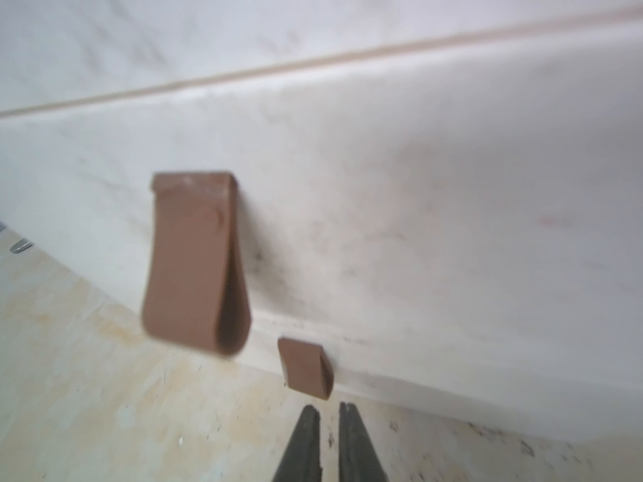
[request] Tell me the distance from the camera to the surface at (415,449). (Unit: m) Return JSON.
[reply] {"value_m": 0.123}
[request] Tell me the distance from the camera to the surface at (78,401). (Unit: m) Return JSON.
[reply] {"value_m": 0.189}
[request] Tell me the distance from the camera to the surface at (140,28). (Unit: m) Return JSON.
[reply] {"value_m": 0.044}
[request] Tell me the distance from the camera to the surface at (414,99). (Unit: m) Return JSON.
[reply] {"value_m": 0.039}
